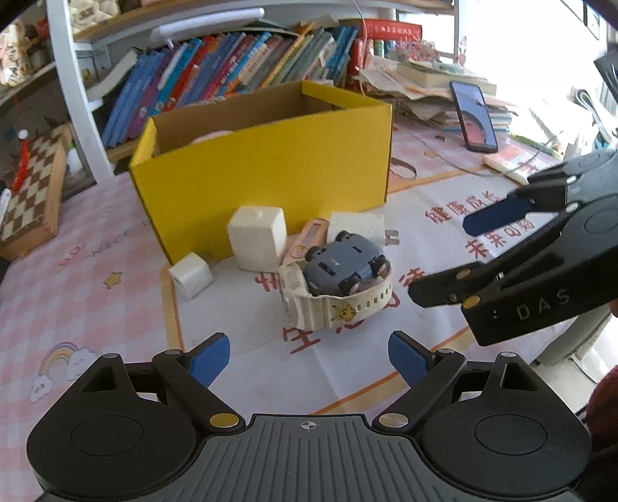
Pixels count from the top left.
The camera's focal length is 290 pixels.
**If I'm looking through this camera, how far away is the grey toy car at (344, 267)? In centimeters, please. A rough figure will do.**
about 19 centimeters

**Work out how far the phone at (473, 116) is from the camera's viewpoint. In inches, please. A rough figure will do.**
about 17 inches

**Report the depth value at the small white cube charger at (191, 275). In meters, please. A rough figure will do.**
about 0.23 meters

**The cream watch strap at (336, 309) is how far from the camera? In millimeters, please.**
about 178 millimeters

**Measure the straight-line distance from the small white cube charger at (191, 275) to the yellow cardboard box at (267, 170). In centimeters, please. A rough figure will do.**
about 11 centimeters

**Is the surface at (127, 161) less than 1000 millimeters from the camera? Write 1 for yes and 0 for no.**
1

